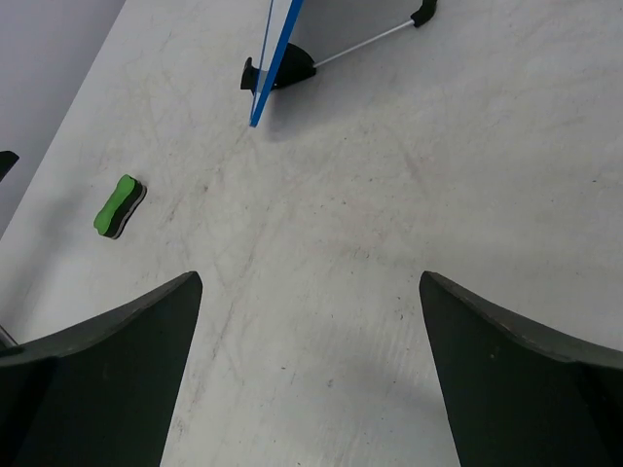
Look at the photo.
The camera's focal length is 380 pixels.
Is the spot at x=606, y=158 located more distant from the camera compared to the spot at x=314, y=227?
a) No
b) Yes
-> a
Checking: how far is the spot at x=254, y=120 from my camera right now?
a) 30.7 centimetres
b) 15.7 centimetres
c) 60.0 centimetres
-> a
How far away does the spot at x=569, y=387 sit from the point where this was shot?
a) 4.1 centimetres
b) 6.4 centimetres
c) 10.1 centimetres
-> b
Tell me the distance from the viewpoint to the spot at x=545, y=302.
a) 18.5 centimetres
b) 34.2 centimetres
-> a
Quick one: depth of the spot at x=77, y=36?
a) 39.1 centimetres
b) 73.6 centimetres
c) 138.3 centimetres
-> b
Need depth of the spot at x=204, y=412 from the camera.
a) 62.7 centimetres
b) 41.6 centimetres
c) 27.6 centimetres
-> c
